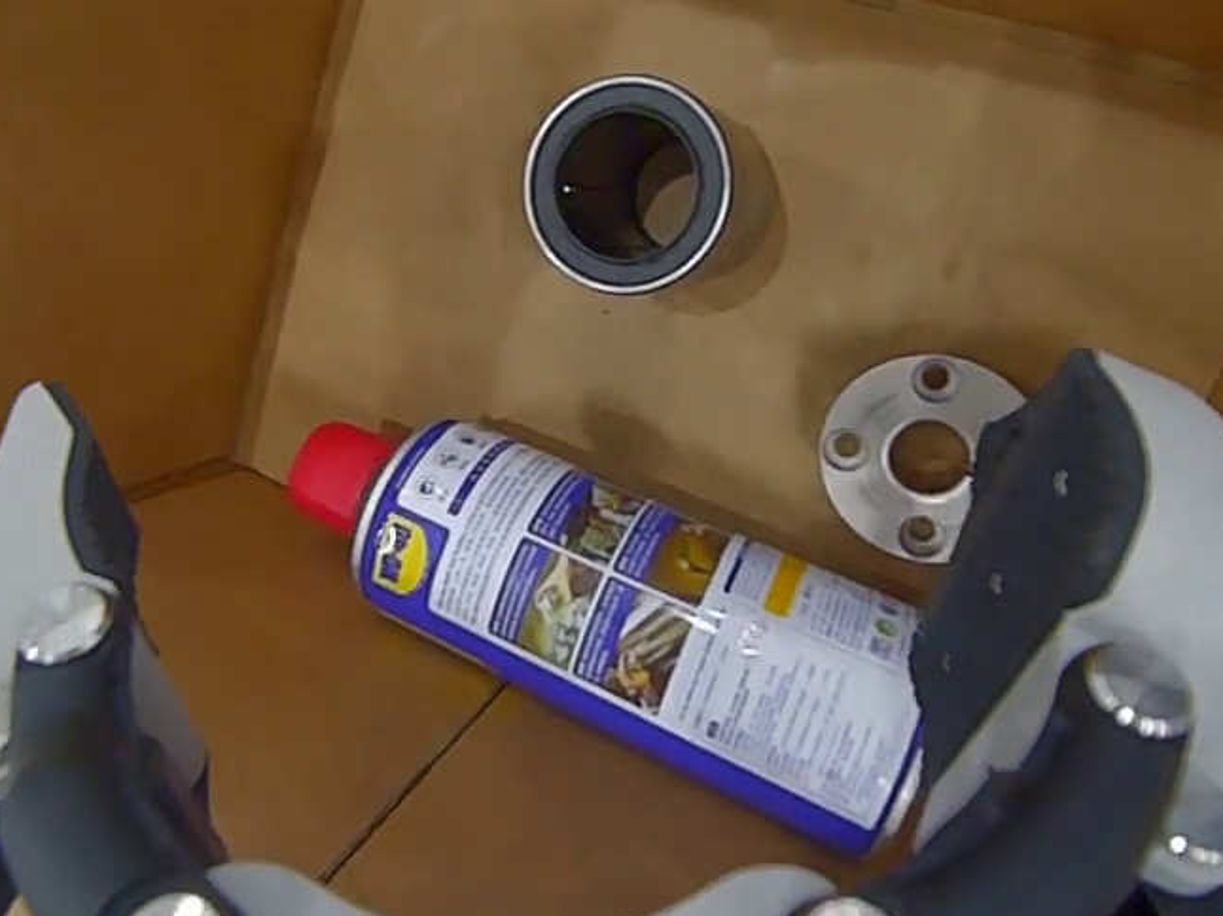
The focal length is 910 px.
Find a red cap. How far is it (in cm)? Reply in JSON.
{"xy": [339, 475], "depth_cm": 27.9}
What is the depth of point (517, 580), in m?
0.241
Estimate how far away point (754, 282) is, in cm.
27.3
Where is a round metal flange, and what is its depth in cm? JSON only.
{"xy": [890, 457], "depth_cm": 24.6}
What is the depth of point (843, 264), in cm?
26.3
